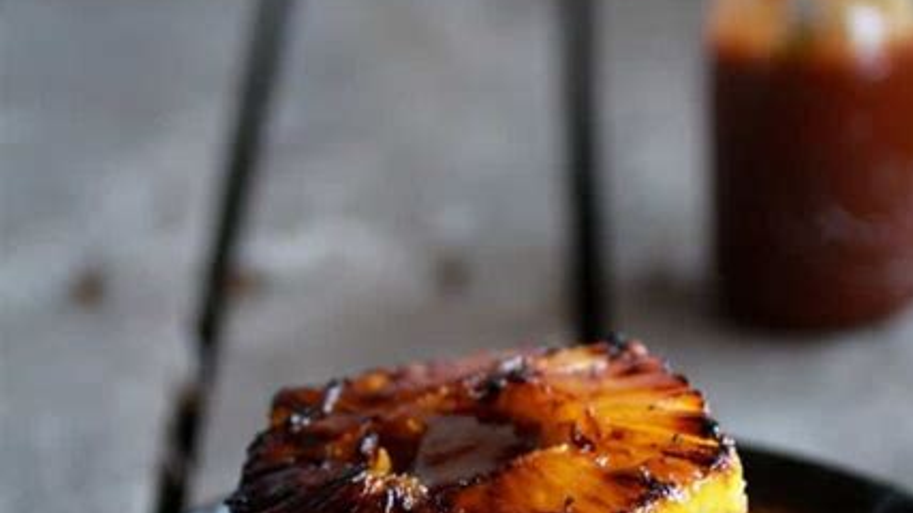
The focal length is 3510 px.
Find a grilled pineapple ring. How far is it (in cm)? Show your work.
Location: (486, 471)
Endpoints: (229, 501), (734, 449)
Size in the image = √((734 - 229)² + (501 - 449)²) = 508 px
Real size ≈ 9.5 cm
Depth = focal length · real size / size in the image = 3510 · 9.5 / 508 = 65.6 cm
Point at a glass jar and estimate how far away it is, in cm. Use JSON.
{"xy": [822, 69], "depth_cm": 95.9}
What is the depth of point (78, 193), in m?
1.099
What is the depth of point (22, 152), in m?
1.135
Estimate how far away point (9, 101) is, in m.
1.180
